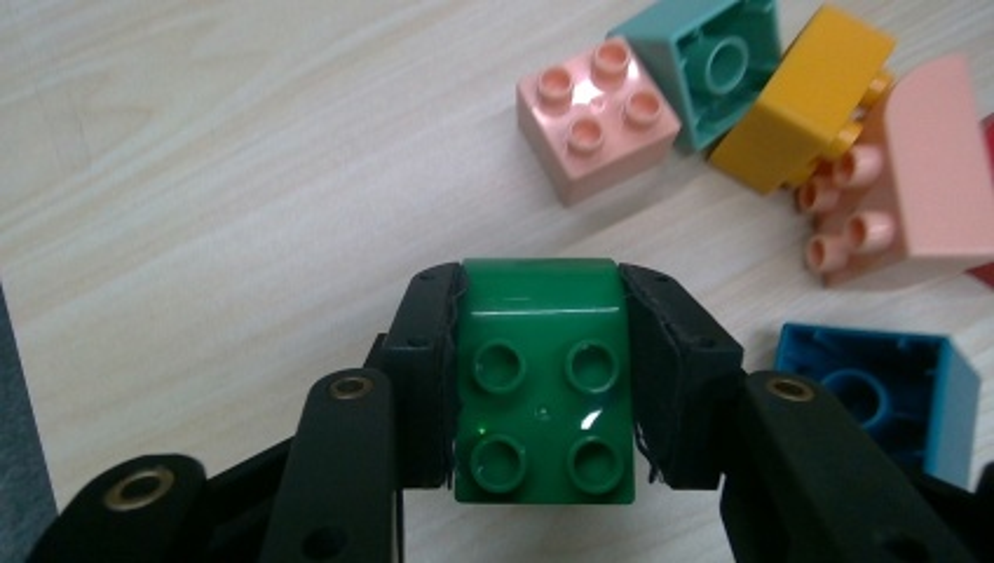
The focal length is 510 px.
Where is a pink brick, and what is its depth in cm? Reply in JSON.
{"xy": [598, 123], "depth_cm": 12.4}
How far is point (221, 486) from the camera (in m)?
0.064
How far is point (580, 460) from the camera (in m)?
0.092
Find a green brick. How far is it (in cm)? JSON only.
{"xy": [542, 437], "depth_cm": 9.2}
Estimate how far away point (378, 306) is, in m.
0.142
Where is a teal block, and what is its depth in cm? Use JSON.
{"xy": [706, 43], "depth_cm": 12.8}
